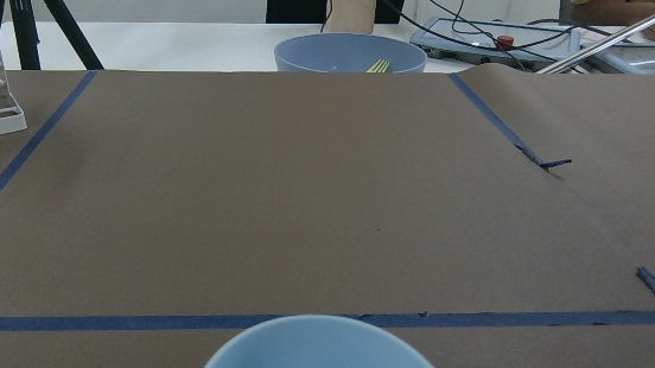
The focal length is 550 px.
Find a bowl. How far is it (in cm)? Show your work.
Location: (337, 52)
Opposite edges: (274, 52), (423, 52)
Apparent span = 423 − 274 = 149 px
Physical span ≈ 19.7 cm
Depth = focal length × physical span ÷ apparent span = 550 × 19.7 ÷ 149 = 72.7 cm
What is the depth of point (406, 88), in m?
0.58
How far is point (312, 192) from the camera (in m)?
0.39
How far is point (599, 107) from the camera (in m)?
0.54
